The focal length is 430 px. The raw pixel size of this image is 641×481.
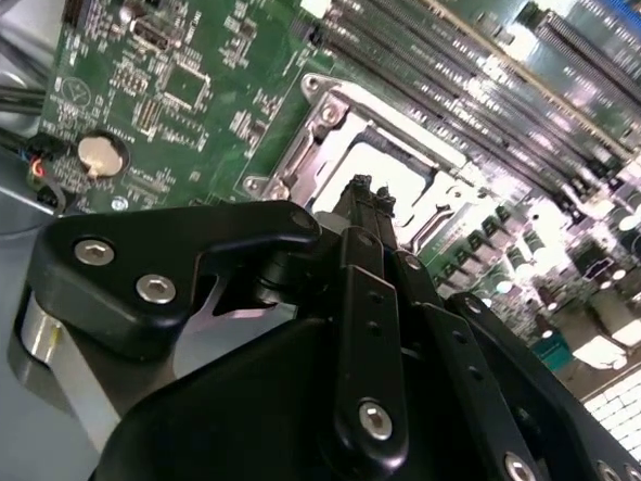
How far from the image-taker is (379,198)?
6.14 inches

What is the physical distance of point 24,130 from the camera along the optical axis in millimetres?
215

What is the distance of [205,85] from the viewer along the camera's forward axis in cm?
18.2

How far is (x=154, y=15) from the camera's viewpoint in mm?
164

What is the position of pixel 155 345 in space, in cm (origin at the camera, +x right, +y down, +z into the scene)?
(-2.7, 1.7, 7.1)

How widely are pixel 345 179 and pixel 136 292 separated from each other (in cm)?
13.5

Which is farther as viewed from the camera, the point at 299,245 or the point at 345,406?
the point at 299,245

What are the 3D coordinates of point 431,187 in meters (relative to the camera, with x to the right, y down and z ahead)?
(0.051, -0.024, 0.197)

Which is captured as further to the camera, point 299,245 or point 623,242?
point 623,242

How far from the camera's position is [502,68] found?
0.169 meters

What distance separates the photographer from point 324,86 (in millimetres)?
178

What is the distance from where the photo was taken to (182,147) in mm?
198

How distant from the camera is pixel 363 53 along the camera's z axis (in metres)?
0.168

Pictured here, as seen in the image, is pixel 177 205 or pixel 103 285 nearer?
pixel 103 285

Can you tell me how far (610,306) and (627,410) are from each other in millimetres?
52

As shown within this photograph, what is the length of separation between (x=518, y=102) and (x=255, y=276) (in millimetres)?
137

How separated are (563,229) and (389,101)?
0.366ft

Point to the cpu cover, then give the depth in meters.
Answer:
(309, 144), 0.188 meters
